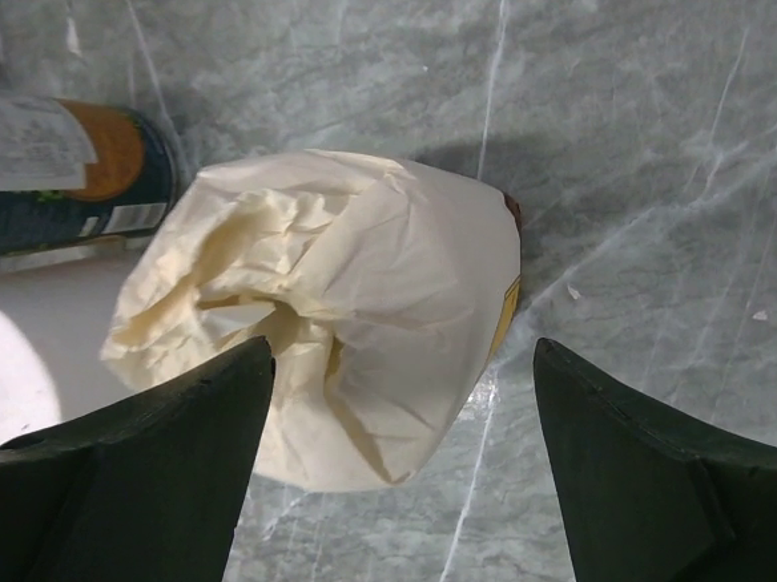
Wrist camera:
> Give the horizontal offset in the image from the fingertips to the tin can. Answer in a sentence.
The left-right offset of the tin can with respect to the end effector is 0.149 m left.
> How far is the tin can from where the picture was taken? Answer in a sentence.
The z-distance from the camera to the tin can is 0.232 m.
